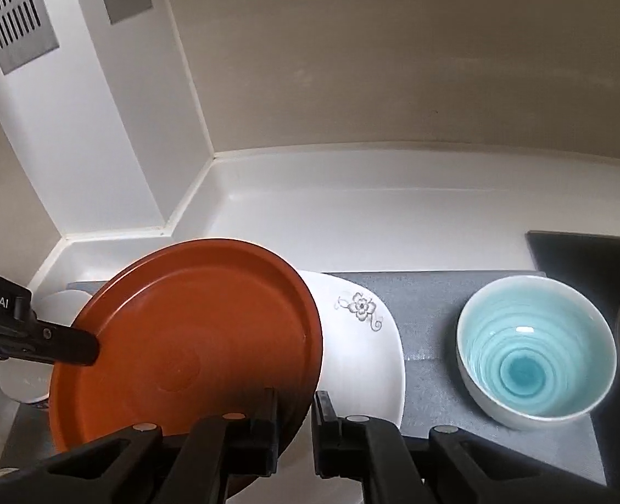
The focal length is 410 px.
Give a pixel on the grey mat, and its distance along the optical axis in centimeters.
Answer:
(433, 373), 28.5 centimeters

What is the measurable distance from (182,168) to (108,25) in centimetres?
18.1

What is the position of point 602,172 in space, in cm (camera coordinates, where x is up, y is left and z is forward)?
(10.9, -35.7, 40.2)

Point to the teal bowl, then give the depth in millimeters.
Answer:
(534, 350), 278 millimeters

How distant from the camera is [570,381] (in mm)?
251

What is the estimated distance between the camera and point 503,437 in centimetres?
23.8

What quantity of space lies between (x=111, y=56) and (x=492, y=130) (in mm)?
394

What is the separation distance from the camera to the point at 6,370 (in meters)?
0.271

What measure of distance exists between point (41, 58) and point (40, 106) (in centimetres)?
4.9

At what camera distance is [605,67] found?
331 mm

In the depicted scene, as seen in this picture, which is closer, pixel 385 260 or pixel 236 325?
pixel 236 325

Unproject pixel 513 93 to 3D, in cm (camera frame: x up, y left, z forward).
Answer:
(17.9, -21.9, 38.3)

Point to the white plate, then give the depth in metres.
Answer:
(362,362), 0.279 metres

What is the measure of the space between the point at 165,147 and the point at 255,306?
265mm

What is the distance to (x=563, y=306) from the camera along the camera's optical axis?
26.8cm

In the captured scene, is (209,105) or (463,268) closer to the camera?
(463,268)

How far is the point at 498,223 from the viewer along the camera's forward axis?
409 mm

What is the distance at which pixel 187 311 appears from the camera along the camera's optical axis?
19.6cm

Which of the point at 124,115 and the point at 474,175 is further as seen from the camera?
the point at 474,175

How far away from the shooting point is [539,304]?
0.279 m
